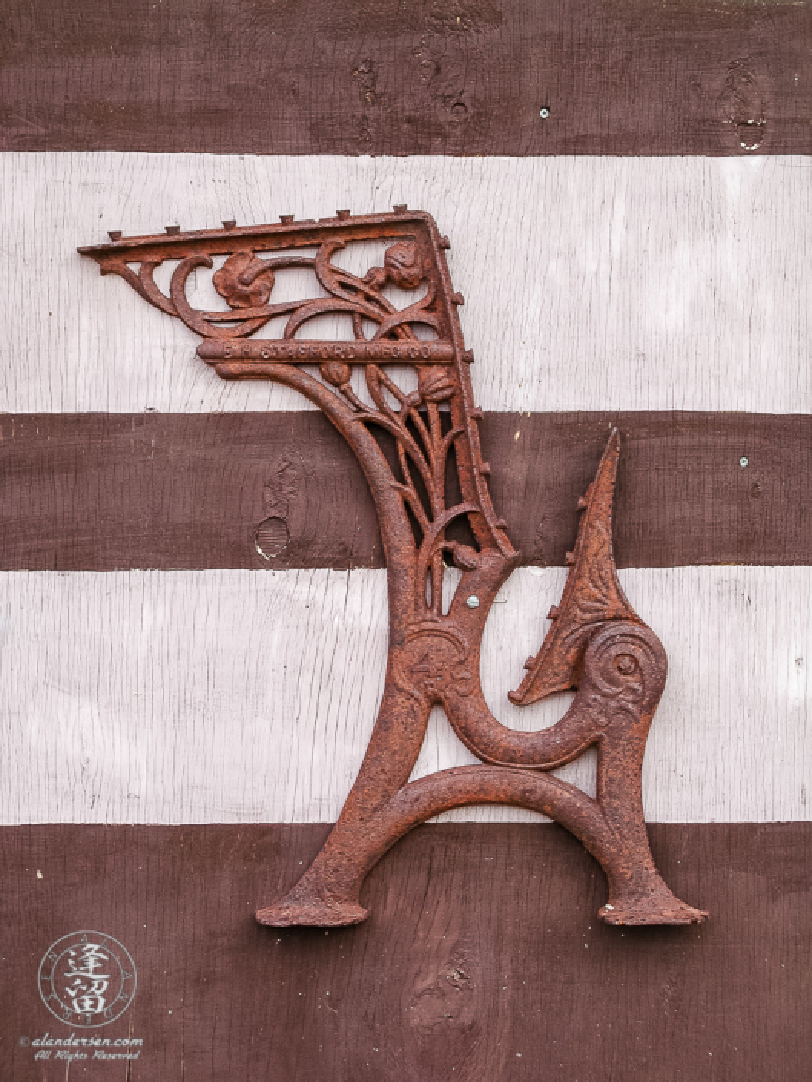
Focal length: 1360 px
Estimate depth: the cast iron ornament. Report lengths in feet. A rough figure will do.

Approx. 4 ft.

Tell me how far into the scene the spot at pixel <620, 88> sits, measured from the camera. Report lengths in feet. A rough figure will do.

Approx. 4 ft.

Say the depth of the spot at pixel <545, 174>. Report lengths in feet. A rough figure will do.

Approx. 4 ft.

